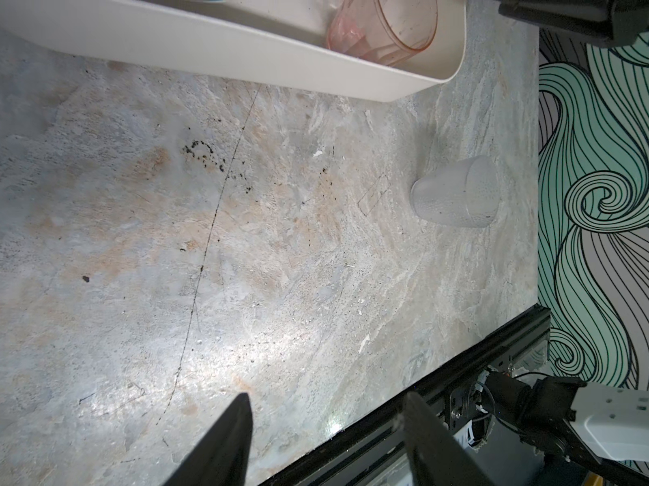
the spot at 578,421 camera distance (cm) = 30.2
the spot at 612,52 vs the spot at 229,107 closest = spot at 229,107
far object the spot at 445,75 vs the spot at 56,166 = spot at 445,75
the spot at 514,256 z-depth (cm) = 52.1
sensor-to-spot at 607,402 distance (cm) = 30.6
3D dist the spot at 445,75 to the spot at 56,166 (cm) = 31.1
